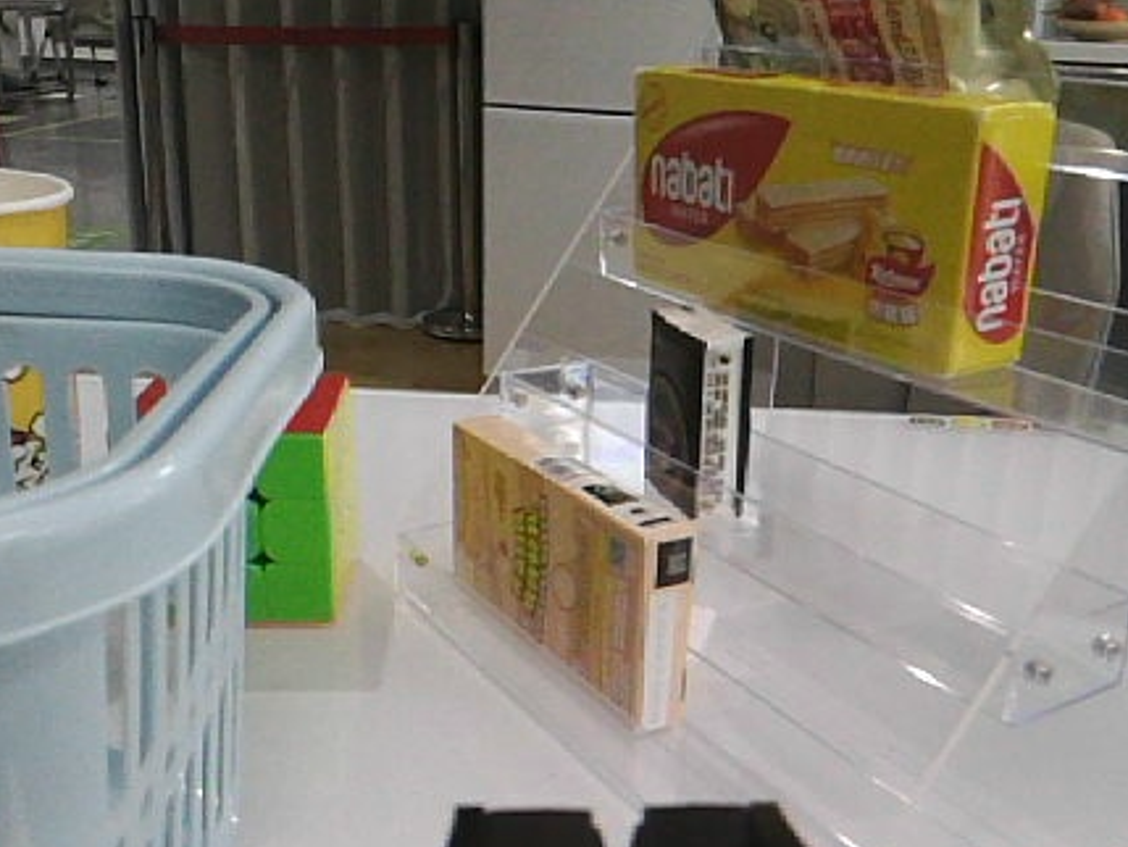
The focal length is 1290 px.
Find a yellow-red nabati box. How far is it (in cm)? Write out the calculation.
Position in the image: (861, 217)
Edges: (820, 342), (848, 83)
Size in the image = √((848 − 820)² + (342 − 83)²) = 261 px
True size ≈ 9.3 cm
Distance from the camera = focal length × true size / size in the image = 1290 × 9.3 / 261 = 46.0 cm
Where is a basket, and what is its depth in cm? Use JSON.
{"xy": [3, 669], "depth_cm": 21.8}
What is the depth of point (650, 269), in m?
0.585
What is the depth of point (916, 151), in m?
0.441
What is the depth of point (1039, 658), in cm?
37.8
